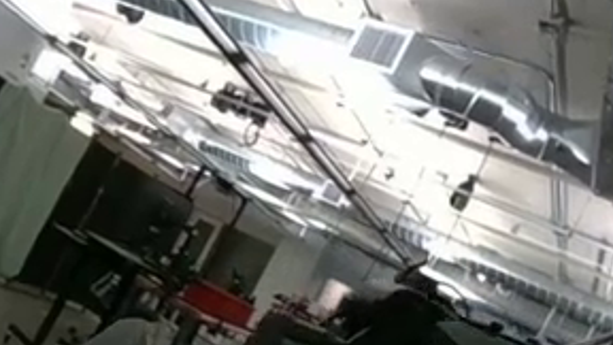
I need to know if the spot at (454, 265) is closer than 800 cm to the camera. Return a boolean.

true

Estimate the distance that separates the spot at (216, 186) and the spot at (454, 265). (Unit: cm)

207.7 cm

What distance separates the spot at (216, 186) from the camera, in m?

5.747 m

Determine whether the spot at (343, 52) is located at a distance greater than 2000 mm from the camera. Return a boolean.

true

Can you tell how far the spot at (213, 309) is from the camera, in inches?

189.8 in

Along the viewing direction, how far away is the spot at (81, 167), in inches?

216.9 in

